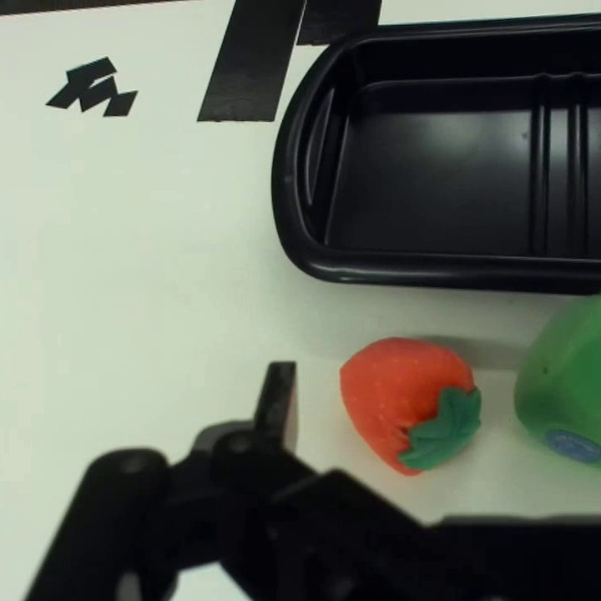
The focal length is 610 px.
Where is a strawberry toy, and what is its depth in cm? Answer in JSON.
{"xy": [410, 393], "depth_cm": 22.1}
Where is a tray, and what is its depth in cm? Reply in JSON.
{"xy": [558, 153], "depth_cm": 30.1}
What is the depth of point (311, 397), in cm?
27.6
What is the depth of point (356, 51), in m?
0.32
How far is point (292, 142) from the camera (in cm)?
30.3
